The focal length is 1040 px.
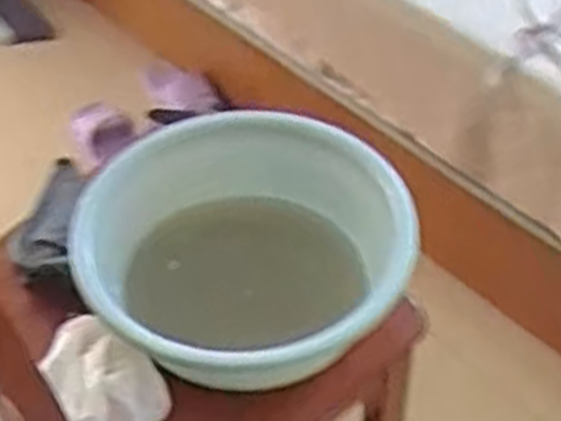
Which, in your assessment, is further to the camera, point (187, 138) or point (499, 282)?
point (499, 282)

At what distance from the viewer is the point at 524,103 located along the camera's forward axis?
1.329m

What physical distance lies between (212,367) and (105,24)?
1.427 meters

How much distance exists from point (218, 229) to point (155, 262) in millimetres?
77

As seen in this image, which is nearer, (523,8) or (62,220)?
(62,220)

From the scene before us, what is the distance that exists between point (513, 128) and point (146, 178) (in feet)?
1.660

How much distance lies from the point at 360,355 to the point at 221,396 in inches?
5.54

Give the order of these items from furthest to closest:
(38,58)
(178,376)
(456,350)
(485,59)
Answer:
(38,58) → (456,350) → (485,59) → (178,376)

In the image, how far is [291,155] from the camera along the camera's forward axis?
1143 mm

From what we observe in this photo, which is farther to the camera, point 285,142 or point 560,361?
point 560,361

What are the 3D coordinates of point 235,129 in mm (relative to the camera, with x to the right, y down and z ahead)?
(-48, -87, 1122)

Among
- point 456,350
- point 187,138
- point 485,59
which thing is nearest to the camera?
point 187,138

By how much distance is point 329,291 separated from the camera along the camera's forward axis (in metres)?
1.089

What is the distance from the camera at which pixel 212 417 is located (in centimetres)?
100.1

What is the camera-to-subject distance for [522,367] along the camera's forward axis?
146.5cm

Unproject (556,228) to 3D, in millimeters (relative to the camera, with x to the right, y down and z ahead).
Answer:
(356, 23, 1358)

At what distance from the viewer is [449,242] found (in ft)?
4.697

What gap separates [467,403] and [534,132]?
38.6 centimetres

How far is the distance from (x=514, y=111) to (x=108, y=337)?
640 mm

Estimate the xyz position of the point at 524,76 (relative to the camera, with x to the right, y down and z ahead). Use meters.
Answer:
(0.301, -0.164, 1.301)

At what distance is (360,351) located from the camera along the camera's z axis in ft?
3.303

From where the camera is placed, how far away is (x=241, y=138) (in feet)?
3.714

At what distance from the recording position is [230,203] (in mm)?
1153
